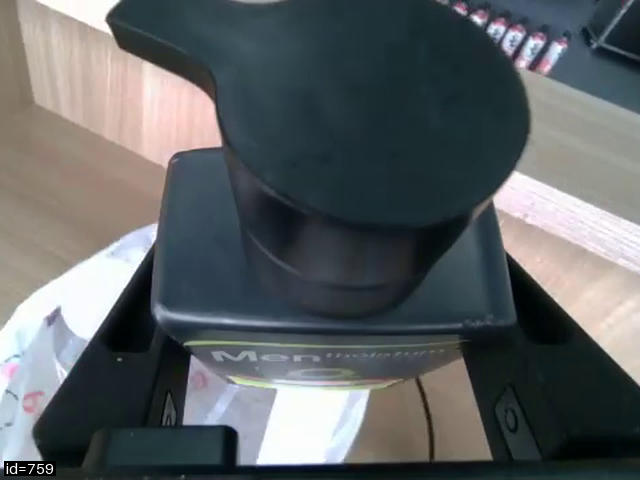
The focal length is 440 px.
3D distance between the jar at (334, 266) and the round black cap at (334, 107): 1.9 cm
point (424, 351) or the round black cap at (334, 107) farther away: Point (424, 351)
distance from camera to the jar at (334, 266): 5.3 cm
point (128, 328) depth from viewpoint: 8.4 cm
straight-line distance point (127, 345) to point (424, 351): 5.9 cm
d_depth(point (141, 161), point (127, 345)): 42.9 cm
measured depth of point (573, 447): 7.0 cm
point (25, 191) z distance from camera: 43.0 cm
